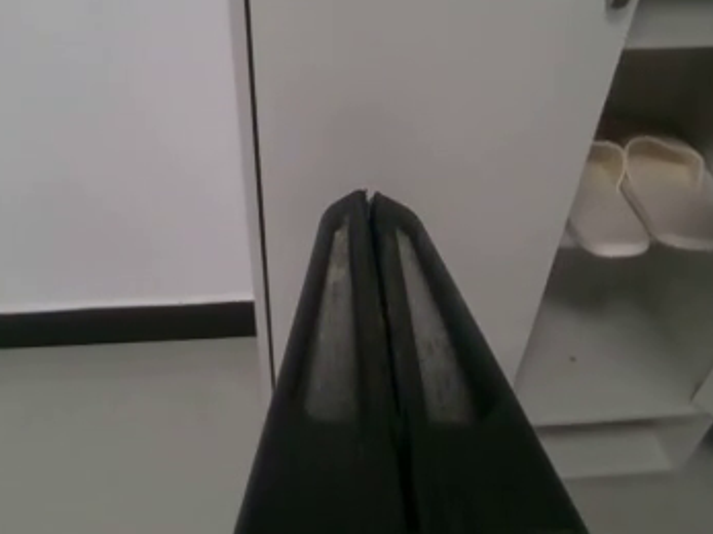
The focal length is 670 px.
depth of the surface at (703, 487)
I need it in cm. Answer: I'd say 86.6 cm.
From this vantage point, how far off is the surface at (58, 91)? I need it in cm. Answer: The surface at (58, 91) sits about 68.1 cm away.
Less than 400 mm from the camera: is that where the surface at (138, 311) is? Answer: no
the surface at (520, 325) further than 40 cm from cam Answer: yes
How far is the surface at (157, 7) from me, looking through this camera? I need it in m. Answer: 0.636 m or so.
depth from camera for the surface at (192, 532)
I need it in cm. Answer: Around 77.8 cm.
